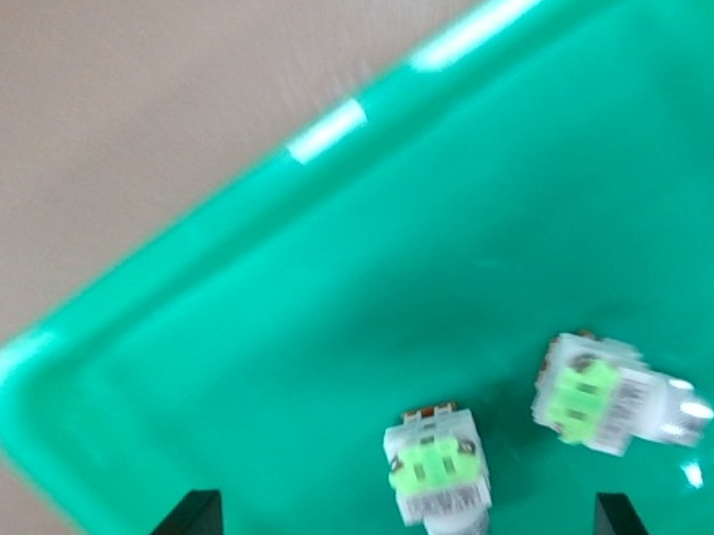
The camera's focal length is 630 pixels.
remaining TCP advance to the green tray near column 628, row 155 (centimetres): 9
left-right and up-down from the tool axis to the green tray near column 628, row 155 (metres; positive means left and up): (-0.08, 0.10)
